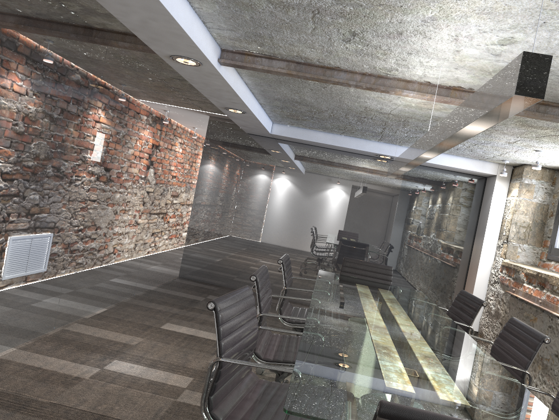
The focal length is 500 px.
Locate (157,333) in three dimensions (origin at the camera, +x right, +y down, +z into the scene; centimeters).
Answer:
(-99, 100, 408)

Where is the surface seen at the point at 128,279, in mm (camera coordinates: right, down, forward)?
(-1474, 678, 4919)

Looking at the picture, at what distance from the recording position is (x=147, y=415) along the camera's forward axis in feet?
8.75

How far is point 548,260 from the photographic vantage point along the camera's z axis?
5261mm

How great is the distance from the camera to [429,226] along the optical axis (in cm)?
626

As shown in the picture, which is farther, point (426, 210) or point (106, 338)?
point (426, 210)

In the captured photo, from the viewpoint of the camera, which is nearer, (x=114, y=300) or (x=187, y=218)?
(x=114, y=300)

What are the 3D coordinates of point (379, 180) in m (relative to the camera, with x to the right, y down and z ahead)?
(1.26, -0.37, 6.36)

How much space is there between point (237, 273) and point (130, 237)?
80.6 inches

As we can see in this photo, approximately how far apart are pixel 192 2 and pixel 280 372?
2.02 meters

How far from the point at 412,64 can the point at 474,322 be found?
3.97 m

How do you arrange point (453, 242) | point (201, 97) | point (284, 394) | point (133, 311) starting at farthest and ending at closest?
1. point (453, 242)
2. point (201, 97)
3. point (133, 311)
4. point (284, 394)

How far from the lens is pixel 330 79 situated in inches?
127

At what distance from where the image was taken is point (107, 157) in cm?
399

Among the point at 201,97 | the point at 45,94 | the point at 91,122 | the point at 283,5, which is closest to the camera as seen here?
the point at 283,5

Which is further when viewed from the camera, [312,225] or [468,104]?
[312,225]

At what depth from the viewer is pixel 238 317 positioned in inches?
81.6

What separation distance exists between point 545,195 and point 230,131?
3.79 m

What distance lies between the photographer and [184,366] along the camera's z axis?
348 cm

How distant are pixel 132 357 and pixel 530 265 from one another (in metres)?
4.24

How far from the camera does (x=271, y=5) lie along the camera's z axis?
2.39 m

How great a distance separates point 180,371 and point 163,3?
2.29 m

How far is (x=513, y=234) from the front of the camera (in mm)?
5475
